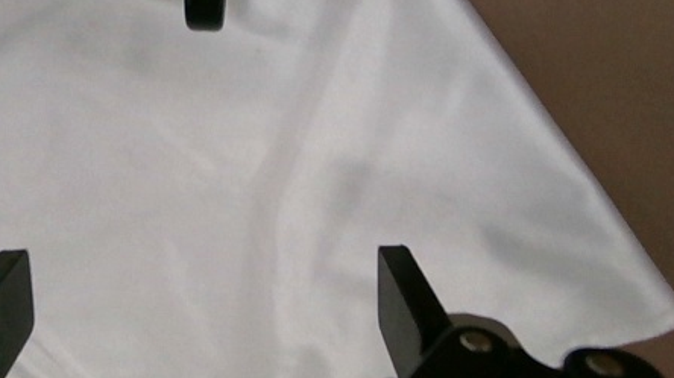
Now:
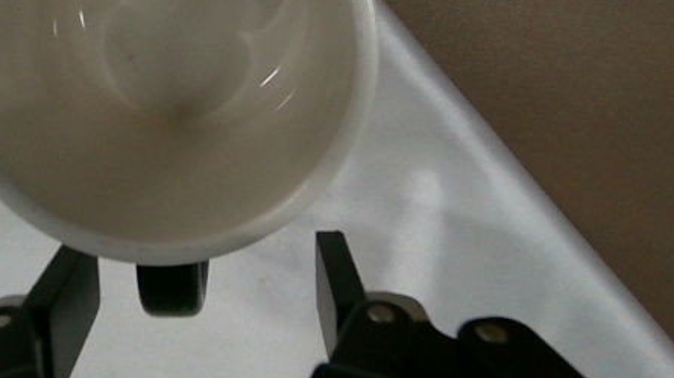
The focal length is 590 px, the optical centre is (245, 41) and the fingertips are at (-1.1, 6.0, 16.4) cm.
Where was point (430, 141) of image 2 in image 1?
out of view
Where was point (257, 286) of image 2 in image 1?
[254, 54]
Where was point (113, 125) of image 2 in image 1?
out of view
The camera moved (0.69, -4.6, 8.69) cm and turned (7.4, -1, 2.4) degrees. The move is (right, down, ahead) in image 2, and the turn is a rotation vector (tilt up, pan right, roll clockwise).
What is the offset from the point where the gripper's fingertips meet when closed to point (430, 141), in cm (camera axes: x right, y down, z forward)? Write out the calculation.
In image 1: out of view, so can't triangulate
Depth by eye ≈ 20.7 cm
Right of the camera = (x - centre x) * depth / focal length = (430 - 245) * 20.7 / 590 = 6.5 cm
Down from the camera = (y - centre y) * depth / focal length = (141 - 41) * 20.7 / 590 = 3.5 cm
From the fingertips = (right, down, depth) - fingertips = (6.5, 3.5, 20.7) - (-1.1, 6.0, 16.4) = (7.6, -2.5, 4.3) cm
Between the fingers? no
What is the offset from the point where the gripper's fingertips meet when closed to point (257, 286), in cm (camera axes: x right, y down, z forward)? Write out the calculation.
In image 1: (254, 54)
Lens distortion: small
Without the rotation = (254, 54) rotated by (-7.4, 1, -2.4) degrees = (267, 130)
Shift in y = 130 - 286 = -156 px
Pixels from centre = 130 - 41 = 89 px
Depth = (focal length * move down - pixels from centre * move ahead) / shift = (590 * (-4.6) - 89 * 8.69) / (-156) = (-2714 - 773.41) / (-156) = -3487.41 / (-156) = 22.4 cm
Right of the camera = (x - centre x) * depth / focal length = (257 - 245) * 22.4 / 590 = 0.5 cm
Down from the camera = (y - centre y) * depth / focal length = (286 - 41) * 22.4 / 590 = 9.3 cm
From the fingertips = (right, down, depth) - fingertips = (0.5, 9.3, 22.4) - (-1.1, 6.0, 16.4) = (1.6, 3.3, 6.0) cm
Between the fingers? no
